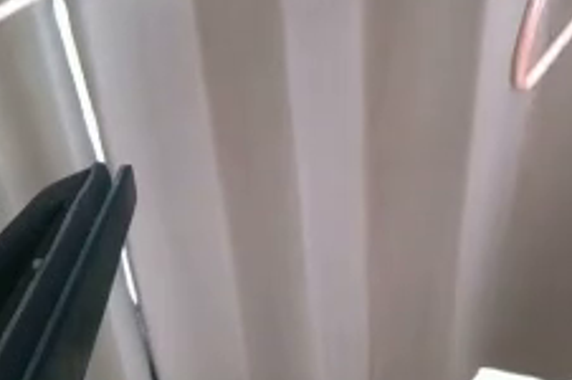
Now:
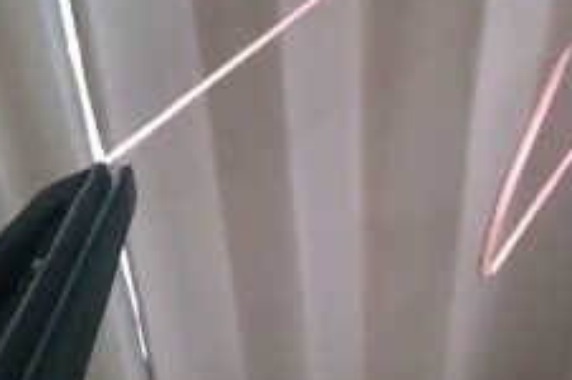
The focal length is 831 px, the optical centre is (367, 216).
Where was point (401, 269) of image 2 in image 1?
[404, 197]
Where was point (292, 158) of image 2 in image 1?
[286, 66]
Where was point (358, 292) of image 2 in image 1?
[358, 222]
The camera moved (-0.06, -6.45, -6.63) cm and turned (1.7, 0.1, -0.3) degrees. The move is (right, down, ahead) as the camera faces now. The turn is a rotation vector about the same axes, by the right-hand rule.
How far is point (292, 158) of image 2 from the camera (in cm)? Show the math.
Same point in image 1: (286, 66)
Lens distortion: small
Corrected for the turn = (286, 66) rotated by (-1.7, -0.1, 0.3) degrees = (286, 91)
Disparity in y = 91 − 158 = -67 px
Pixels from centre = 91 − 216 = -125 px
Depth = (focal length × move down − pixels from centre × move ahead) ÷ disparity = (831 × (-6.45) − (-125) × (-6.63)) ÷ (-67) = (-5359.95 − 828.75) ÷ (-67) = -6188.7 ÷ (-67) = 92.4 cm
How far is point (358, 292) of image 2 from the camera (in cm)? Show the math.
Same point in image 1: (358, 222)
Lens distortion: small
Corrected for the turn = (358, 222) rotated by (-1.7, -0.1, 0.3) degrees = (356, 247)
Disparity in y = 247 − 292 = -45 px
Pixels from centre = 247 − 216 = 31 px
Depth = (focal length × move down − pixels from centre × move ahead) ÷ disparity = (831 × (-6.45) − 31 × (-6.63)) ÷ (-45) = (-5359.95 − (-205.53)) ÷ (-45) = -5154.42 ÷ (-45) = 114.5 cm
